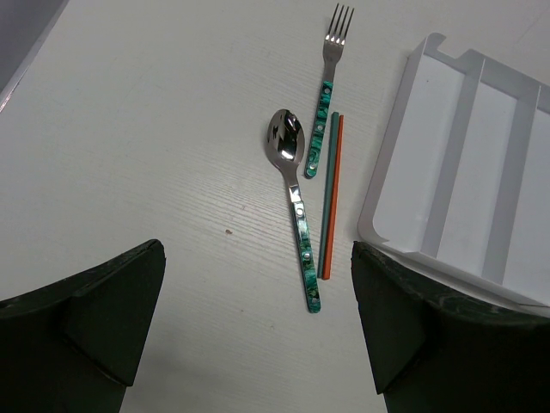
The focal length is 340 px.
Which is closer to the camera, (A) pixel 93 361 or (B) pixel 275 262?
(A) pixel 93 361

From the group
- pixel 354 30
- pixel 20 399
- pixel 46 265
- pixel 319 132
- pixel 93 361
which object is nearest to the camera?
pixel 20 399

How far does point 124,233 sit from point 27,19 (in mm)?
248

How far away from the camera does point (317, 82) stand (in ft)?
1.30

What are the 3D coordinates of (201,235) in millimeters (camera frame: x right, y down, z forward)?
(-68, 26, 342)

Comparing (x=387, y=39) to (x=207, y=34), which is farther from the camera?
(x=387, y=39)

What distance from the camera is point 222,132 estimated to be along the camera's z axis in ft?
1.20

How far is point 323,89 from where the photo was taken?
39.0cm

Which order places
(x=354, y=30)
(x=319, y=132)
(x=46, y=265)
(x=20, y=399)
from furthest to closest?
(x=354, y=30)
(x=319, y=132)
(x=46, y=265)
(x=20, y=399)

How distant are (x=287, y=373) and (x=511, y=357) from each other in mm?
313

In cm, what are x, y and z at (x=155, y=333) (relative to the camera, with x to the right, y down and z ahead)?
(-10.7, 11.7, 31.8)

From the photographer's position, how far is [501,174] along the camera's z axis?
0.41 meters

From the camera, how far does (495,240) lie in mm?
389

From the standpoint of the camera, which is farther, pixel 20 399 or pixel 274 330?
pixel 274 330

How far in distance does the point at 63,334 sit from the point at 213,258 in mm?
262

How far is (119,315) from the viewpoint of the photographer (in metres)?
0.11

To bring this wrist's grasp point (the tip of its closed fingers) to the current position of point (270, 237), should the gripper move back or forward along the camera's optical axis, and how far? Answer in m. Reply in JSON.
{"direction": "forward", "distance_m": 0.204}

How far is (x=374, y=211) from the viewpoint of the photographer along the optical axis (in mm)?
353

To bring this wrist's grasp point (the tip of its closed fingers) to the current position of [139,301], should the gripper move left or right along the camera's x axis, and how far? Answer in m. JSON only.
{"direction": "left", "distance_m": 0.042}

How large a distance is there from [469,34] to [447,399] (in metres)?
0.53

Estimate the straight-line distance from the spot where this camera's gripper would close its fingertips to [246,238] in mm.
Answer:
200

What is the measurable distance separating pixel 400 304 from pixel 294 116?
29.0 cm

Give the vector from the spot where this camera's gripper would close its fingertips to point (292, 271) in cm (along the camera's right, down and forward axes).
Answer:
(3.0, 4.7, 20.1)

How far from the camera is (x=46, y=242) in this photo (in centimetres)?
31.6

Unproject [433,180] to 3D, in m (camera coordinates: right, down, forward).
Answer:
(0.196, -0.035, 0.399)

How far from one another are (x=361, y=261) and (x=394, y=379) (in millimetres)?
45

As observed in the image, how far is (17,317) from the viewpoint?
65mm
